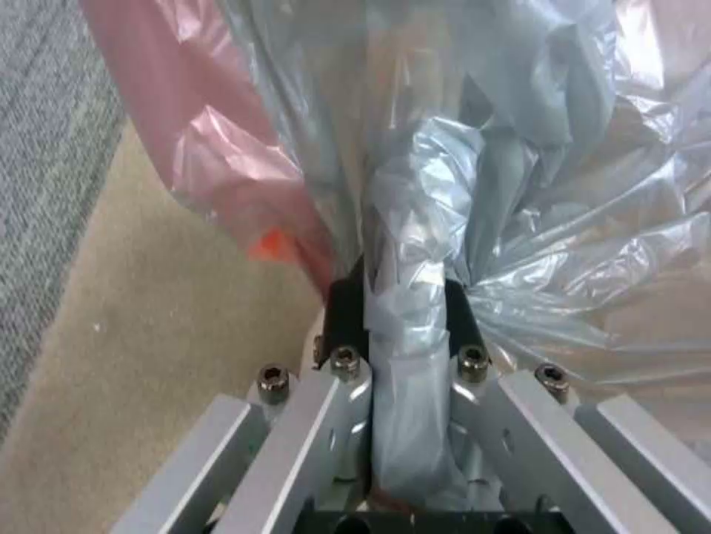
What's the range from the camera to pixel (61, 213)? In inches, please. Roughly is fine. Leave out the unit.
13
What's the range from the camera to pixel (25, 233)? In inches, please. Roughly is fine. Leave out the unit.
13
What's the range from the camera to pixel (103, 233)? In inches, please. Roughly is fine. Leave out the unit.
14
